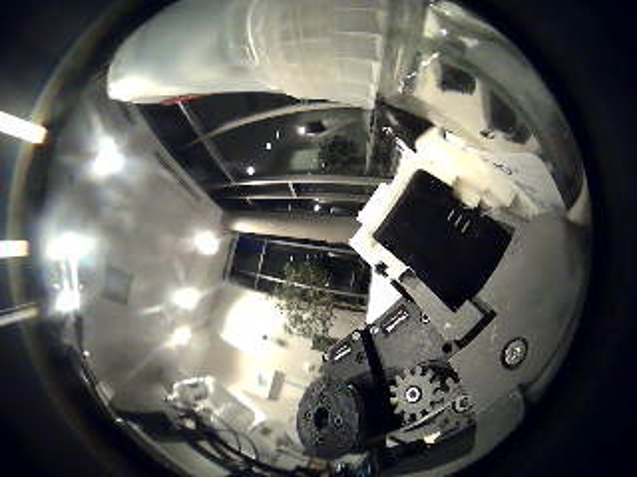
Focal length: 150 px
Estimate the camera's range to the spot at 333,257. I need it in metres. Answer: Approximately 4.06 metres
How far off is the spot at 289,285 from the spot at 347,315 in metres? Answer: Approximately 1.54 metres
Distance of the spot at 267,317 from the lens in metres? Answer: Approximately 3.17 metres
